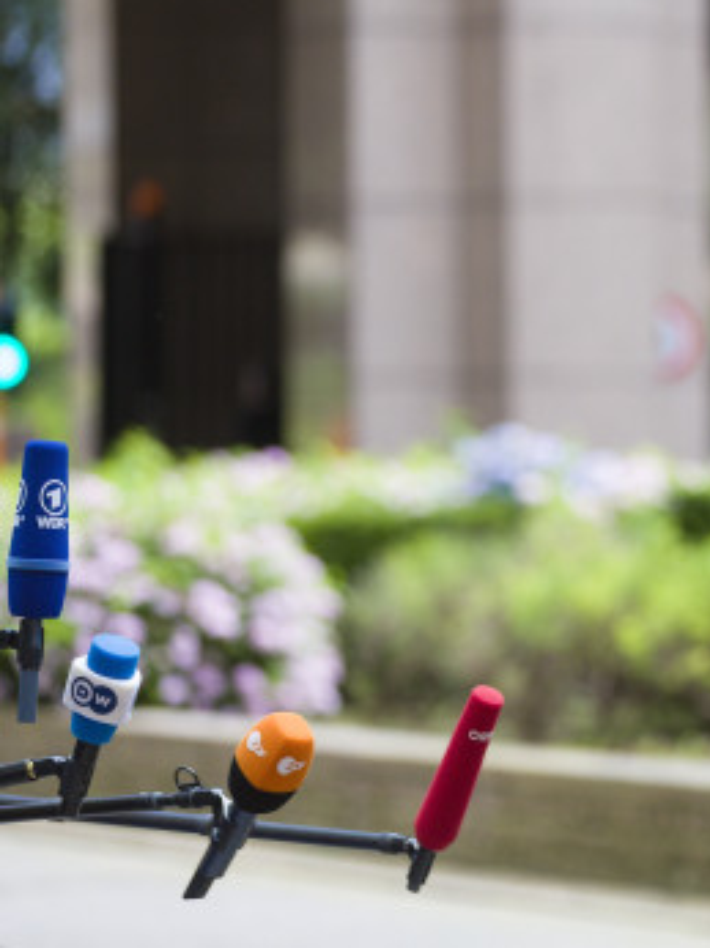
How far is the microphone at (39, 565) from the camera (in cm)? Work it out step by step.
Opposite edges: (50, 440), (21, 723)
Actual span across the line of sight: about 28.2 cm
Apparent span = sqrt((50 - 21)^2 + (723 - 440)^2) = 284 px
Focal length: about 5060 px
Depth = focal length * actual span / apparent span = 5060 * 28.2 / 284 = 502.4 cm
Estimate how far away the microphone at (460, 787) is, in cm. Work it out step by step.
Opposite edges: (492, 687), (411, 891)
Actual span across the line of sight: about 22.6 cm
Apparent span = sqrt((492 - 411)^2 + (891 - 687)^2) = 219 px
Depth = focal length * actual span / apparent span = 5060 * 22.6 / 219 = 522.2 cm
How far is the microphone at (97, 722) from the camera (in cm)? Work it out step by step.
Opposite edges: (116, 633), (63, 816)
Actual span across the line of sight: about 18.1 cm
Apparent span = sqrt((116 - 63)^2 + (816 - 633)^2) = 191 px
Depth = focal length * actual span / apparent span = 5060 * 18.1 / 191 = 479.5 cm
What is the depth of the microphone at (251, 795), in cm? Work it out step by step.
Opposite edges: (268, 714), (202, 898)
Actual span across the line of sight: about 18.8 cm
Apparent span = sqrt((268 - 202)^2 + (898 - 714)^2) = 195 px
Depth = focal length * actual span / apparent span = 5060 * 18.8 / 195 = 487.8 cm
